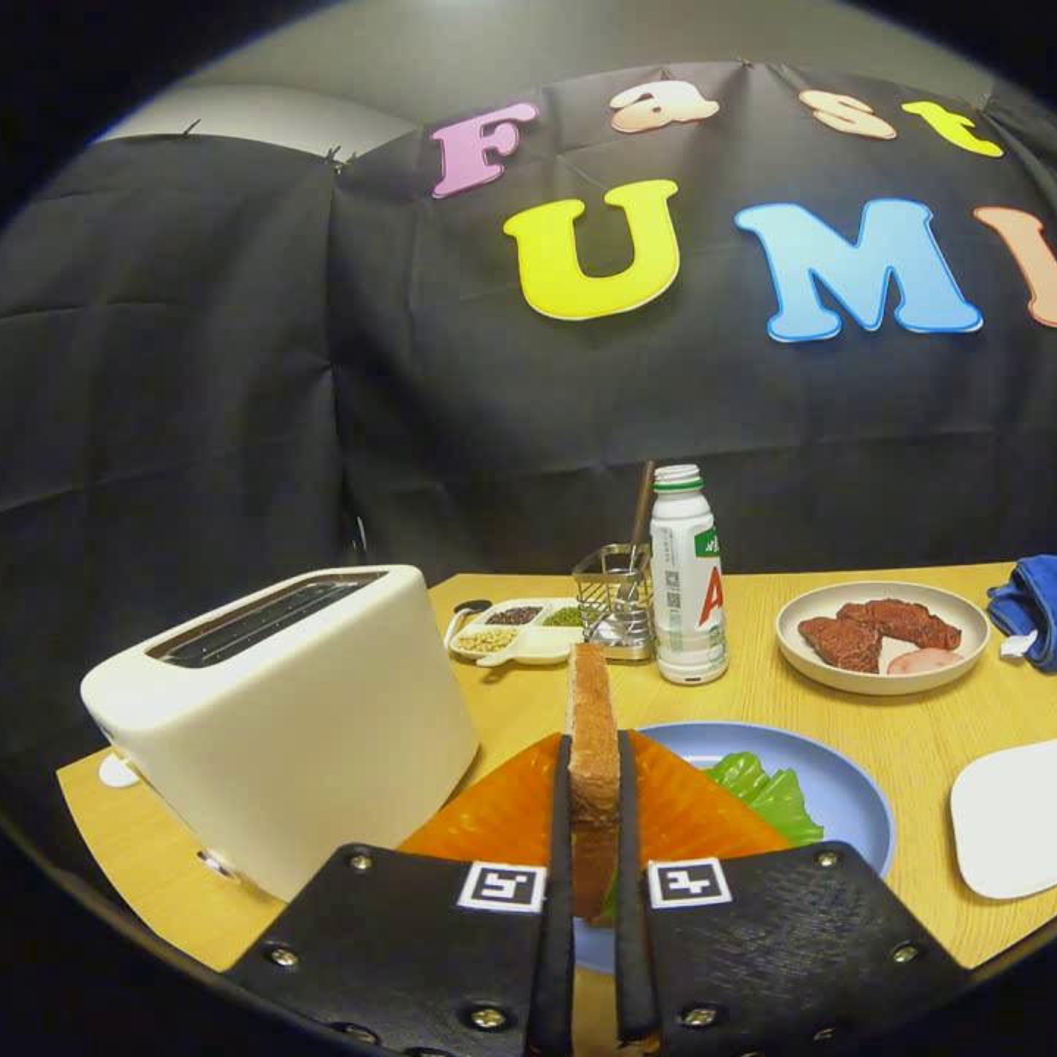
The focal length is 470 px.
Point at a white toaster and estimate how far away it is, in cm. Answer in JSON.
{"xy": [291, 705], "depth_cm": 15.2}
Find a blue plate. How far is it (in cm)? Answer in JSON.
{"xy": [834, 786], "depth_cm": 19.8}
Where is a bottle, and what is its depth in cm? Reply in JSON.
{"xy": [687, 580], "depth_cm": 36.8}
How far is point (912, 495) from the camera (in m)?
0.568
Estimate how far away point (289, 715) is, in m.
0.150
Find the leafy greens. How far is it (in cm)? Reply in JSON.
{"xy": [765, 793], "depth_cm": 20.2}
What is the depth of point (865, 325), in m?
0.530
